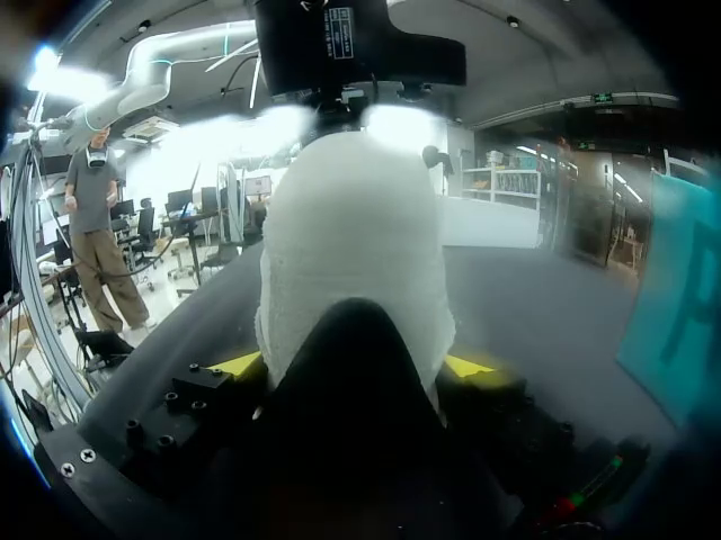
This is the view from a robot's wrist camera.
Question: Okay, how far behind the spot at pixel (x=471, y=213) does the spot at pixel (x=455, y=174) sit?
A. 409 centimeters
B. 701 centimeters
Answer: A

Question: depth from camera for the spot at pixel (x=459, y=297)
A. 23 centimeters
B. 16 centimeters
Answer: A

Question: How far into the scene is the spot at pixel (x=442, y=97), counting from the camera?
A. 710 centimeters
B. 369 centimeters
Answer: B

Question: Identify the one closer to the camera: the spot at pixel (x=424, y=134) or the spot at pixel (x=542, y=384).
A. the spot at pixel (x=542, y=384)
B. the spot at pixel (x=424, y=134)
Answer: A

